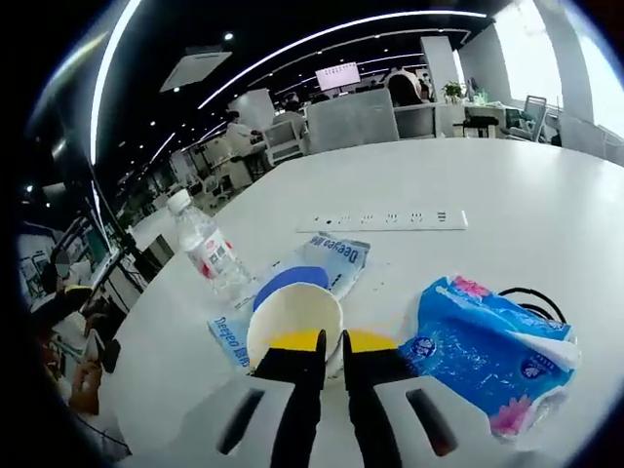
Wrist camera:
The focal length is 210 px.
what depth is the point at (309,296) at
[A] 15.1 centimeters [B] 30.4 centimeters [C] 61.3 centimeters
A

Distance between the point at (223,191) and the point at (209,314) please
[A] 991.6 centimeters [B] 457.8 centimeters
B

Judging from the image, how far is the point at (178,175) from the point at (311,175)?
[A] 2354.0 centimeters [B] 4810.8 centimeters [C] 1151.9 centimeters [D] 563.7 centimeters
D

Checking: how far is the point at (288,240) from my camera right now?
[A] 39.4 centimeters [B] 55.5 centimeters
A

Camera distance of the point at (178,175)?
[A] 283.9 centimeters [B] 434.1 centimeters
B

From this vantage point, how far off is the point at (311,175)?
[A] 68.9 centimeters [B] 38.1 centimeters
A

